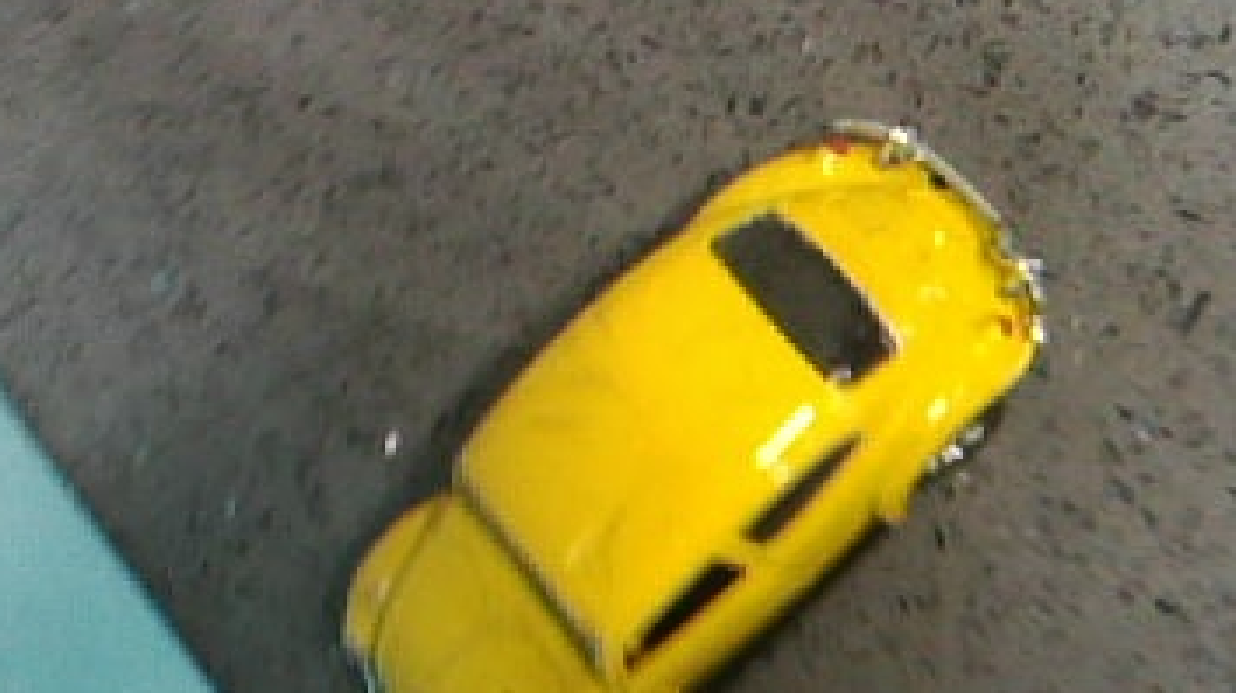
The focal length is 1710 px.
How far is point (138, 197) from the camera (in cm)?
28.8
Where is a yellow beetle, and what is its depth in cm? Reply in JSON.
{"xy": [747, 407], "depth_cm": 20.9}
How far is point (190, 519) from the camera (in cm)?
27.8
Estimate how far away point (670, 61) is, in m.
0.26
